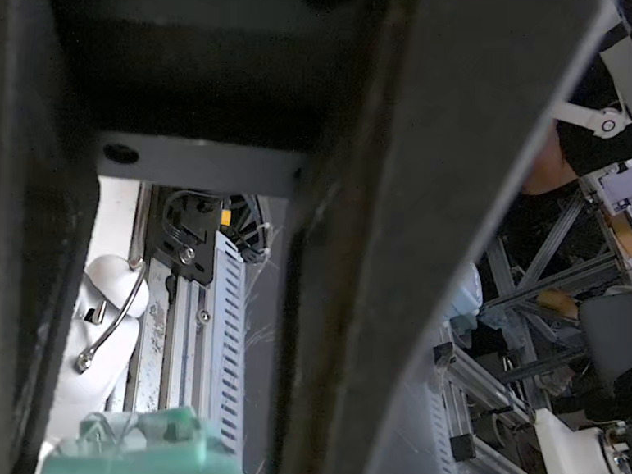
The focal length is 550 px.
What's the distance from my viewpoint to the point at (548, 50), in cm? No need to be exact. That's 6 cm.
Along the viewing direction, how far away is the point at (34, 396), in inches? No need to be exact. The depth is 3 in.
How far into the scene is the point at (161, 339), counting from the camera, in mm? That's 392 mm.
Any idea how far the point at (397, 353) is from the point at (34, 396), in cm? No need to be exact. About 6 cm, straight-line.
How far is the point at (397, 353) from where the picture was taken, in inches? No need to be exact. I'd say 3 in.
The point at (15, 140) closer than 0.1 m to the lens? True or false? true
